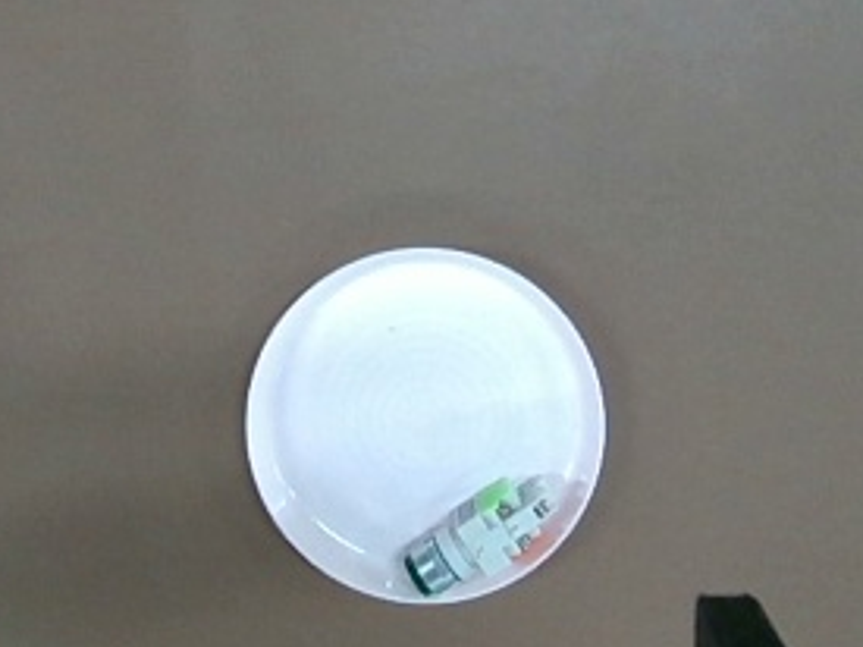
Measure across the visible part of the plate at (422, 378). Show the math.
Real size: about 18.7 cm
Edges: (246, 425), (604, 425)
Size in pixels = 604 - 246 = 358 px
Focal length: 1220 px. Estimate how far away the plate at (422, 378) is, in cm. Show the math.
Distance = focal length * real size / size in pixels = 1220 * 18.7 / 358 = 63.7 cm
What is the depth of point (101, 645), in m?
0.66
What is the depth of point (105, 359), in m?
0.65
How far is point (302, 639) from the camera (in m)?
0.65
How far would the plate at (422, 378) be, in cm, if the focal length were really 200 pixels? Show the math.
Distance = focal length * real size / size in pixels = 200 * 18.7 / 358 = 10.4 cm
